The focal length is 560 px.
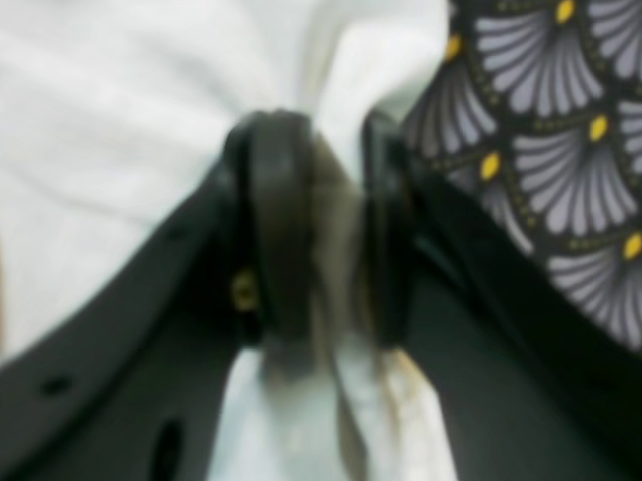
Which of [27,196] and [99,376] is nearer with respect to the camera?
[99,376]

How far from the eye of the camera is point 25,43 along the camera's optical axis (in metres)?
0.106

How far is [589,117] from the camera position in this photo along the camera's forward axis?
0.118 meters

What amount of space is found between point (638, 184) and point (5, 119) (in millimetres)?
132

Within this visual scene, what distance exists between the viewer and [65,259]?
0.111 meters

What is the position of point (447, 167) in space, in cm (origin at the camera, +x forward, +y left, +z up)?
(11.6, -2.7, 1.6)

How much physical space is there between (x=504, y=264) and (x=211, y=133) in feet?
0.203

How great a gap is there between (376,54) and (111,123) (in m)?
0.054

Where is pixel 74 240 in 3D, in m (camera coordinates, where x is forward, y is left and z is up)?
(0.111, 0.048, 0.000)

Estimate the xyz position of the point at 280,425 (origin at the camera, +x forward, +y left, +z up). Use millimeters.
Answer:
(110, 8, -35)

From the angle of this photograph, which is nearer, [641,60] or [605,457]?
[605,457]

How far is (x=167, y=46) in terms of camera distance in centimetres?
10.8

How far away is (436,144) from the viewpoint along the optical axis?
0.116 meters

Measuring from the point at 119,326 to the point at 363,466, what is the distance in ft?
0.205

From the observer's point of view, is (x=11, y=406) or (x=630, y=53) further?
(x=630, y=53)

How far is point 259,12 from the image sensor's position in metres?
0.106

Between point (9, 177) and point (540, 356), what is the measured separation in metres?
0.100

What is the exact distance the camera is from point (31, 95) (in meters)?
0.107

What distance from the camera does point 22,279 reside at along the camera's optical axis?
0.111 meters

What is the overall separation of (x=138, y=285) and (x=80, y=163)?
0.047m

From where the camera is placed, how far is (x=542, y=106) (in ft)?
0.385
